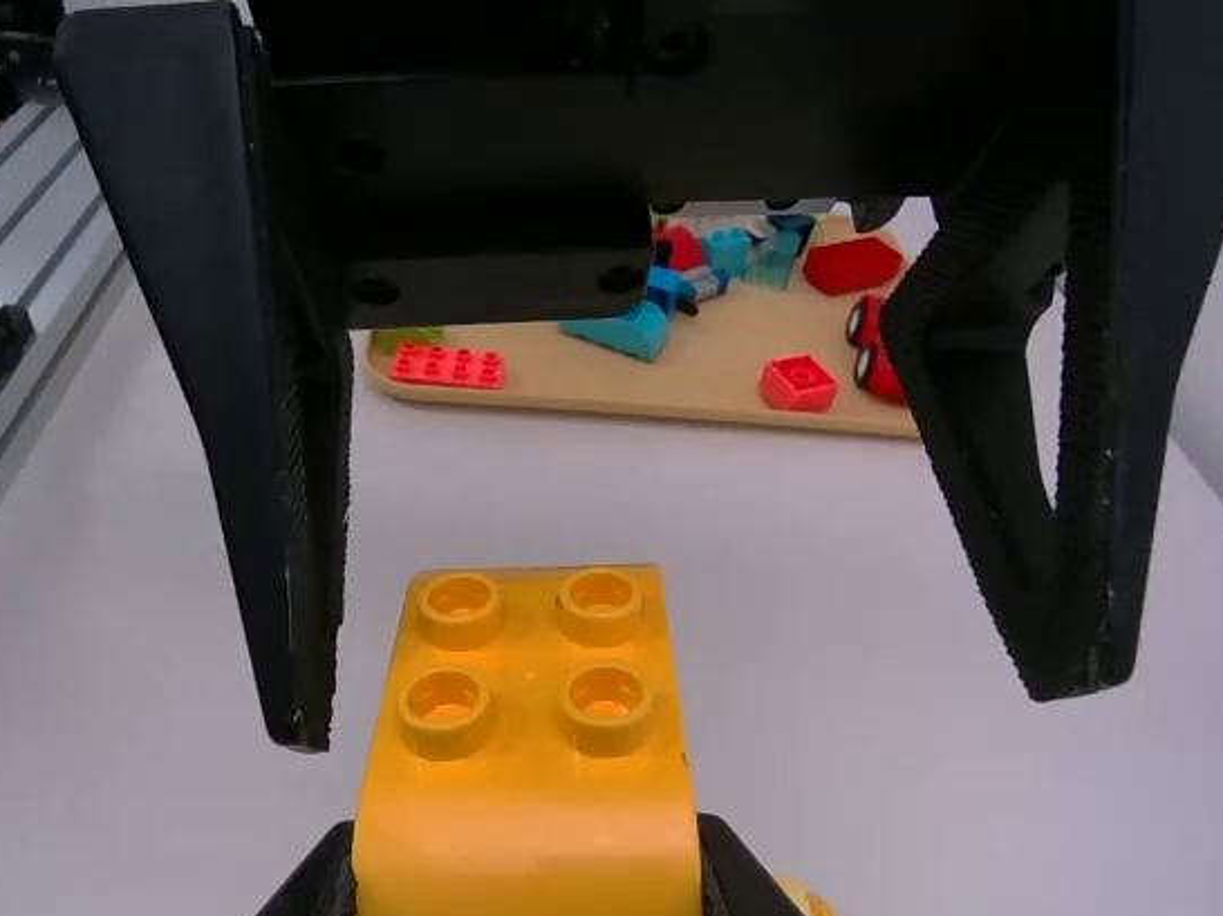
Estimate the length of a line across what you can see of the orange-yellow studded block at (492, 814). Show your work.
Actual span ≈ 3.1 cm
Edge pixels: (358, 817), (692, 812)
Apparent span = √((692 - 358)² + (817 - 812)²) = 334 px
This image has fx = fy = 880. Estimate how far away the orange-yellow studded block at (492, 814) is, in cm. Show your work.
Distance from the camera = focal length × actual span / apparent span = 880 × 3.1 / 334 = 8.2 cm
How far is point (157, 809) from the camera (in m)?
0.325
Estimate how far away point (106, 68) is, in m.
0.087
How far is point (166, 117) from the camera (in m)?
0.087
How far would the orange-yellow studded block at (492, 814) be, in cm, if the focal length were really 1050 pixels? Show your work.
Distance from the camera = focal length × actual span / apparent span = 1050 × 3.1 / 334 = 9.7 cm
